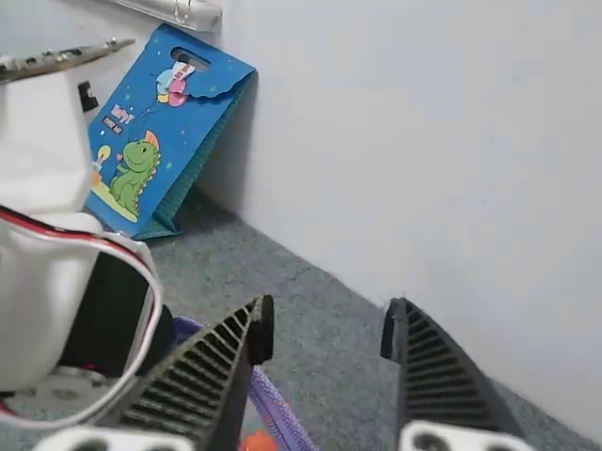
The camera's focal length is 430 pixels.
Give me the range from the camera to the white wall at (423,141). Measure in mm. 445 mm
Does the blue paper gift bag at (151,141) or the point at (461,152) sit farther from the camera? the blue paper gift bag at (151,141)
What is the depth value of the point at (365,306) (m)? 0.515 m
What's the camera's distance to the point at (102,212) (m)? 0.593 m
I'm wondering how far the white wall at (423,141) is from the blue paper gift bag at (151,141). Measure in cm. 37.2 cm
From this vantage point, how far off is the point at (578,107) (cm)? 35.2 cm
